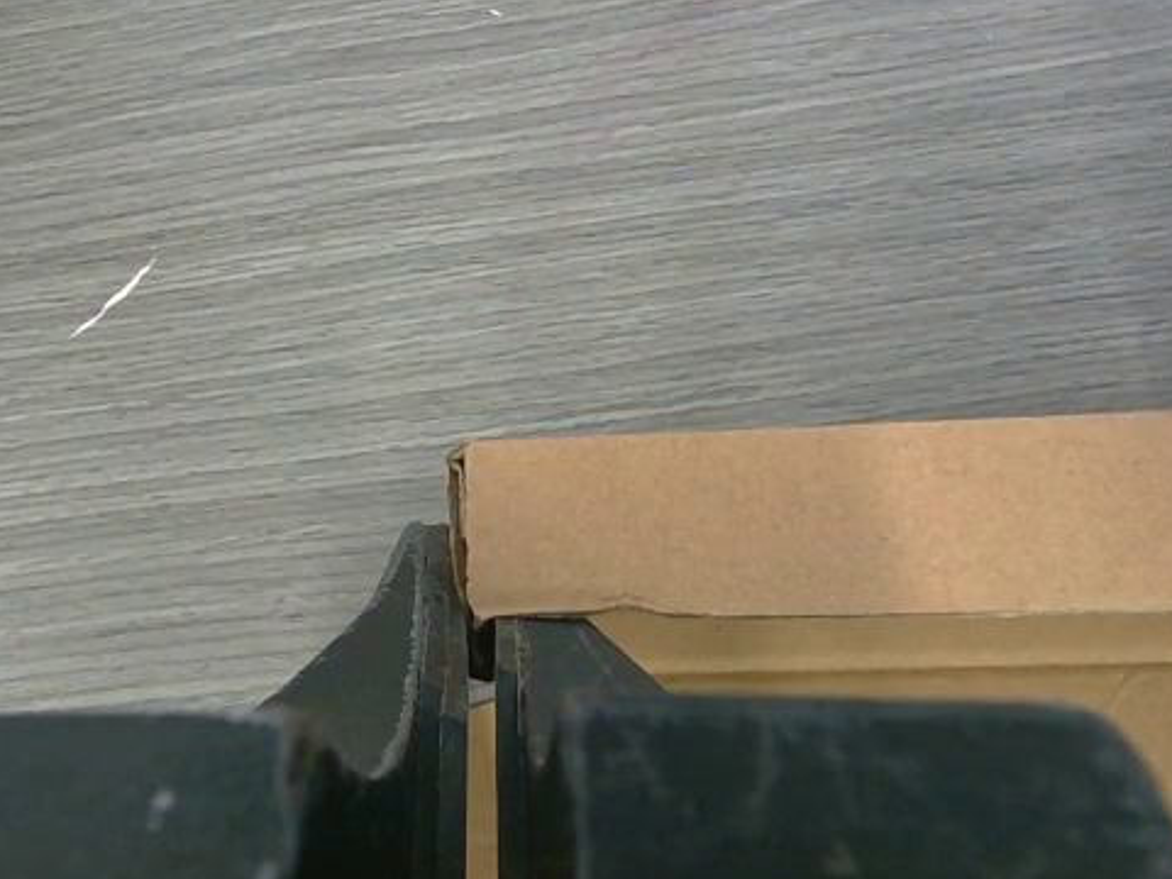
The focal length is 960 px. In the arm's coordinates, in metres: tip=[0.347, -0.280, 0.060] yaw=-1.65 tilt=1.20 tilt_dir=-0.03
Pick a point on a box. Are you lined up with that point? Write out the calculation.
Box: at (1087, 560)
Spot straight below the gripper: (478, 562)
Offset right in the image ≈ 0.079 m
Offset up in the image ≈ -0.006 m
Image right, in the arm's axes = (cos(yaw), sin(yaw)) = (cos(-1.65), sin(-1.65)) = (-0.079, -0.997)
Image up, in the arm's axes = (-sin(yaw), cos(yaw)) = (0.997, -0.079)
Move = offset right · image right + offset up · image up = 0.079 · (-0.079, -0.997) + (-0.006) · (0.997, -0.079) = (-0.012, -0.078) m
Target = tip + move = (0.347, -0.280) + (-0.012, -0.078) = (0.335, -0.358) m
Length of the move = √((-0.012)² + (-0.078)²) = 0.079 m
Lined up (within 0.02 m)? 0.079 ≥ 0.02, so no
